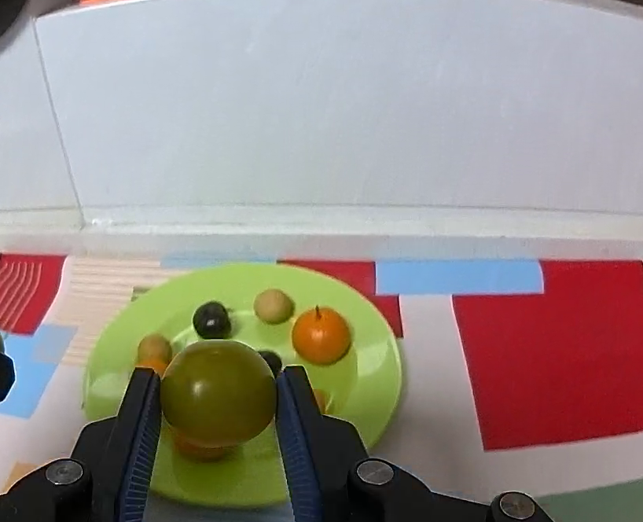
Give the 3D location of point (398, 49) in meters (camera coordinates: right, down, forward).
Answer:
(0.062, -0.154, 0.333)

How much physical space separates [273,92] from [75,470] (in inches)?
12.98

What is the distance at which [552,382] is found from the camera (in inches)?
12.92

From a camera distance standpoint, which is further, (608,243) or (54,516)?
(608,243)

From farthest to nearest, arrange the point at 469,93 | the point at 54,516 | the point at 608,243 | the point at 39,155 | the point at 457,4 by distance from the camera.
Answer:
the point at 608,243, the point at 39,155, the point at 469,93, the point at 457,4, the point at 54,516

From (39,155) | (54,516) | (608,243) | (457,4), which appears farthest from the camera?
(608,243)

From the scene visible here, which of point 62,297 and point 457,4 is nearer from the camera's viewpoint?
point 457,4

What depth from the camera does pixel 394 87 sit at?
35.1 cm

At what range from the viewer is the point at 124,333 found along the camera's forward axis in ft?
1.119

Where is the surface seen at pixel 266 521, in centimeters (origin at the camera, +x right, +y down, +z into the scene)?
(-2.5, 14.8, 24.6)

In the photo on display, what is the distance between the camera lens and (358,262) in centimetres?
41.8

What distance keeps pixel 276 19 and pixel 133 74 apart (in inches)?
4.81

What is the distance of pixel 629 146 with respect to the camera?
37.0 cm

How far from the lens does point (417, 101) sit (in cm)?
35.8

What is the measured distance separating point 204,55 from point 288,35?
6.5 centimetres

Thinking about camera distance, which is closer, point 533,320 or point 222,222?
point 533,320

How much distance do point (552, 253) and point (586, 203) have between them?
58mm

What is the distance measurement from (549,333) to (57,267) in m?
0.447

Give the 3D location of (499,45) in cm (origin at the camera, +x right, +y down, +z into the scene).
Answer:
(14.3, -16.0, 32.8)

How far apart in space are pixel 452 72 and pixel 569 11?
0.115 metres

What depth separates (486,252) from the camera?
1.367 feet

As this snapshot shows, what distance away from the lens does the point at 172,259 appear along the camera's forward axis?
16.50 inches

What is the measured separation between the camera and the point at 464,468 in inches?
10.88
